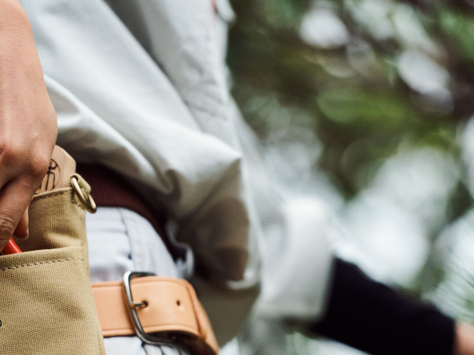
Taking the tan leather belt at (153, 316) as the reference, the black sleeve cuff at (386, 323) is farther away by 29.6 centimetres.
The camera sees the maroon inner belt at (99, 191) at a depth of 65.0 centimetres.
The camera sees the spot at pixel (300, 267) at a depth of 92.6 centimetres.
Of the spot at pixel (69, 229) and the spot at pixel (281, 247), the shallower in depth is the spot at pixel (69, 229).
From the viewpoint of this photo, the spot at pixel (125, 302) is 60.8 centimetres away.
